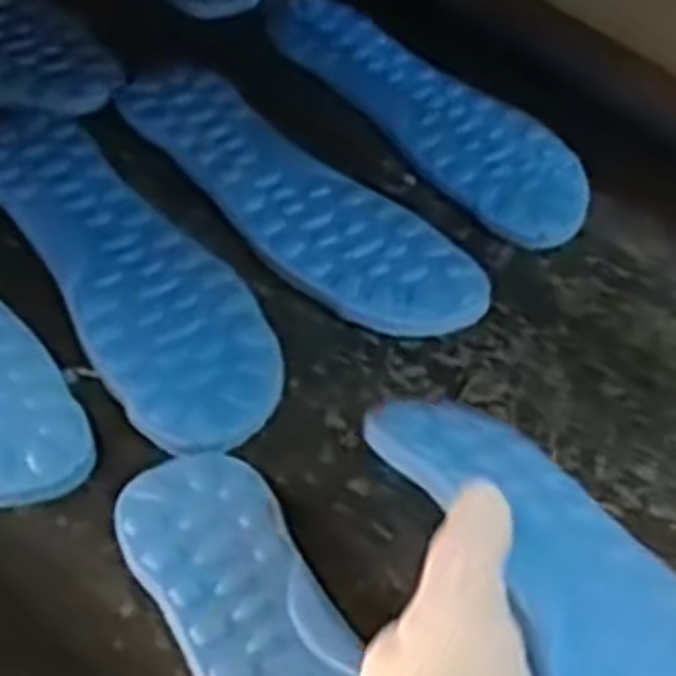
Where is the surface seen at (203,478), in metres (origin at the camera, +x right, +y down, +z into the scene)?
(-0.058, 0.061, 0.523)

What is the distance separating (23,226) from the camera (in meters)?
0.652

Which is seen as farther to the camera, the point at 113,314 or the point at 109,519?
the point at 113,314

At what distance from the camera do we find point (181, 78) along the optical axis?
29.80 inches

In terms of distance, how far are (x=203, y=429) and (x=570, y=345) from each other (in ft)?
0.634

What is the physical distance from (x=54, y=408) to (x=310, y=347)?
0.126 meters

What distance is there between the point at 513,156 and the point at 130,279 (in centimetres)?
23.6

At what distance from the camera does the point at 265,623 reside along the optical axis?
1.536ft

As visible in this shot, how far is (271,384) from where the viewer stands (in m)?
0.577

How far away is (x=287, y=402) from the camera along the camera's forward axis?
0.571m

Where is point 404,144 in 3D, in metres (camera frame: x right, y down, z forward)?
(0.039, -0.110, 0.719)

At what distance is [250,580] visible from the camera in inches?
19.09

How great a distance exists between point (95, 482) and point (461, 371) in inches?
7.27

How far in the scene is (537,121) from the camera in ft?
2.418

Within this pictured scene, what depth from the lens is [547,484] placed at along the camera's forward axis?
1.453 ft

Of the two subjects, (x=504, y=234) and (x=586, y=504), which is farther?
(x=504, y=234)

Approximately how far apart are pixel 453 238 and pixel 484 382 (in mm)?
105

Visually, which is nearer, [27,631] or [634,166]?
[27,631]

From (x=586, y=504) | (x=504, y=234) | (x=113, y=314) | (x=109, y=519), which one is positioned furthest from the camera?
(x=504, y=234)

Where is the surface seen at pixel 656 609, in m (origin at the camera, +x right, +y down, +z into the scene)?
(0.107, 0.091, 0.395)

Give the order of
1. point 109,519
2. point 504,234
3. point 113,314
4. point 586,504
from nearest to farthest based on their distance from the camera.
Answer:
point 586,504, point 109,519, point 113,314, point 504,234

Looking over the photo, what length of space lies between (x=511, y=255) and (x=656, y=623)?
0.310 metres

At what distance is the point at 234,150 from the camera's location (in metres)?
0.703
